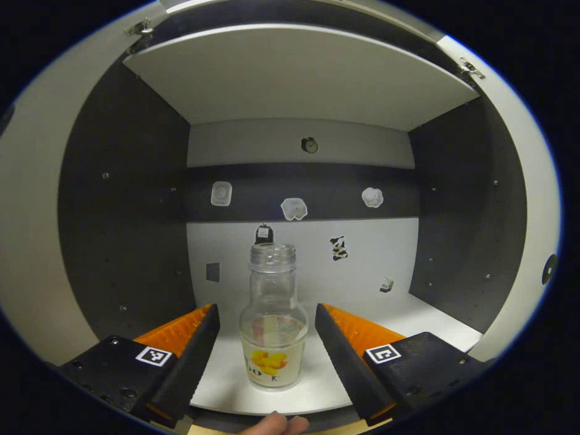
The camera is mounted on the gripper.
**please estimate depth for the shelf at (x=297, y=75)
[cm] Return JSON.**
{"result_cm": 20.2}

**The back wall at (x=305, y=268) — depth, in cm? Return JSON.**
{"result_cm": 34.4}

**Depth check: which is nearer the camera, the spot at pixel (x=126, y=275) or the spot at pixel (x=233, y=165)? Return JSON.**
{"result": "spot at pixel (x=126, y=275)"}

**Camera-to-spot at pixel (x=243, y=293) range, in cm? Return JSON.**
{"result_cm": 33.5}

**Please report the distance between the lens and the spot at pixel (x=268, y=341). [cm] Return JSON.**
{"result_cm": 12.8}

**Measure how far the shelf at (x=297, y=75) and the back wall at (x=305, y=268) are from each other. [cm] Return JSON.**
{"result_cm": 35.1}

